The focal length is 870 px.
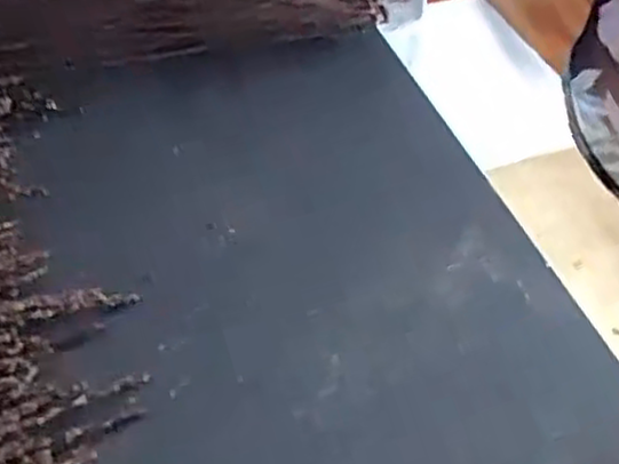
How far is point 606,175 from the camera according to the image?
1.044 ft

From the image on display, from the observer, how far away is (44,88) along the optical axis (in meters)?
0.741

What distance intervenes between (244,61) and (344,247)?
198 mm

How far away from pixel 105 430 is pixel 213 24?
0.361 m

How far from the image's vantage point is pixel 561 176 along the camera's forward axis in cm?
168.9

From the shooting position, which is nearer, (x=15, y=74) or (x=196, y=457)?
(x=196, y=457)

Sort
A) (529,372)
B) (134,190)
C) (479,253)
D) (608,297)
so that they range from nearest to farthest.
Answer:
(529,372), (479,253), (134,190), (608,297)

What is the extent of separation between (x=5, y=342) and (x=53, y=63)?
27.0 centimetres

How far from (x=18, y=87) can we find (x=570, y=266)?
3.745ft

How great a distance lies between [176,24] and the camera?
73.2 cm

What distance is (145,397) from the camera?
0.552m

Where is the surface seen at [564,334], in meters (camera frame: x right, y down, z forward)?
(0.173, 0.069, 0.586)

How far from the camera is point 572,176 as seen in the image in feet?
5.514

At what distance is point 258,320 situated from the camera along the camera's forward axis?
61.0cm

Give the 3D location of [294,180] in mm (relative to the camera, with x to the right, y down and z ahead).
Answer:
(-12, -44, 726)

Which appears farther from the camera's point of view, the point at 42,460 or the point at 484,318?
the point at 484,318

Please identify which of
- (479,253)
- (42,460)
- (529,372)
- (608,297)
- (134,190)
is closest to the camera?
(42,460)

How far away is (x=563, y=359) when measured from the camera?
0.573m

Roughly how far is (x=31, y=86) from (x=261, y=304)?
28.8 centimetres

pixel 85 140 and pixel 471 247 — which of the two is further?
pixel 85 140

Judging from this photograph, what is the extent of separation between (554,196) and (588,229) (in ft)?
0.322

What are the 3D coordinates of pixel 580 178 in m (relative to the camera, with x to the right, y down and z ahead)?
(0.530, -0.103, 1.669)

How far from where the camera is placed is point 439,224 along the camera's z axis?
2.170 feet
